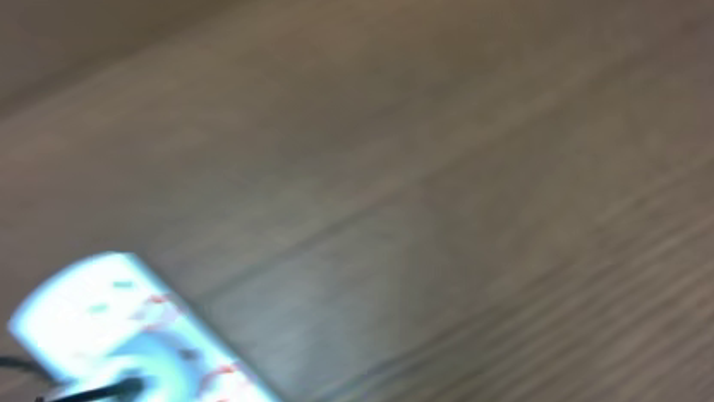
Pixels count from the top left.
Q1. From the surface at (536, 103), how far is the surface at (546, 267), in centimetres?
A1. 10.6

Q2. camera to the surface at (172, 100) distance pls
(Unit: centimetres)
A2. 35.4

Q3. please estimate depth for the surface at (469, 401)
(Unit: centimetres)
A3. 29.6

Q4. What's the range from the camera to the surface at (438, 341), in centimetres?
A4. 30.7

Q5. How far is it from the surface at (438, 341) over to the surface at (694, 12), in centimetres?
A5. 28.5

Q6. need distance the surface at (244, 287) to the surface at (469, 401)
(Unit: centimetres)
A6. 14.0

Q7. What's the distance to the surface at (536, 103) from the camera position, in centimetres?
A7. 35.7

